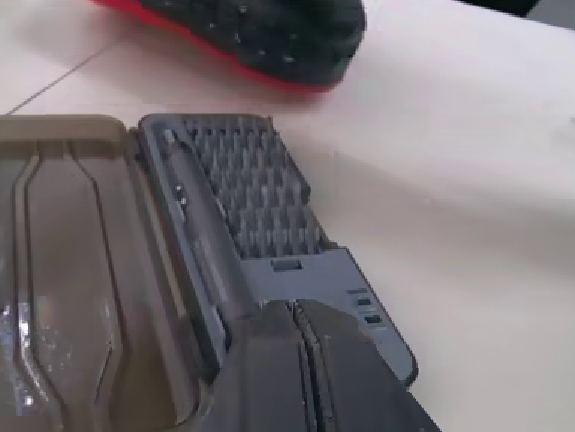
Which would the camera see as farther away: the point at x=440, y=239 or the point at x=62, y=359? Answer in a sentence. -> Between the point at x=440, y=239 and the point at x=62, y=359, the object deeper in the scene is the point at x=440, y=239.
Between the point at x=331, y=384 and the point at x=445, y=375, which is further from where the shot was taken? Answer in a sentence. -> Of the pair the point at x=445, y=375 and the point at x=331, y=384, the one farther out is the point at x=445, y=375.
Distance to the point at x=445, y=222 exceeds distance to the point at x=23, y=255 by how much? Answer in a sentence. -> The point at x=445, y=222 is more remote from the camera than the point at x=23, y=255 by 9.4 cm.
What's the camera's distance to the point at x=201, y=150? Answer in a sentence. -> The estimated depth of the point at x=201, y=150 from the camera is 31.6 cm.
